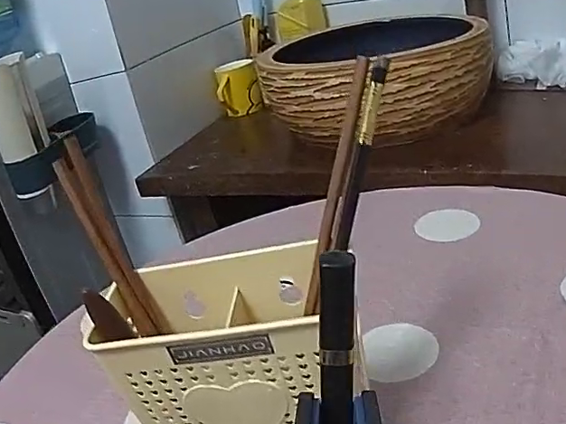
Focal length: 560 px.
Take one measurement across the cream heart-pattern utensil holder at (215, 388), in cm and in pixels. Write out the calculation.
True size: about 11.8 cm
Edge pixels: (137, 417), (302, 300)
Size in the image = sqrt((302 - 137)^2 + (417 - 300)^2) = 202 px
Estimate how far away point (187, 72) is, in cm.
103.3
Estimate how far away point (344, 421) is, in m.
0.118
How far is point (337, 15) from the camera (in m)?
1.094
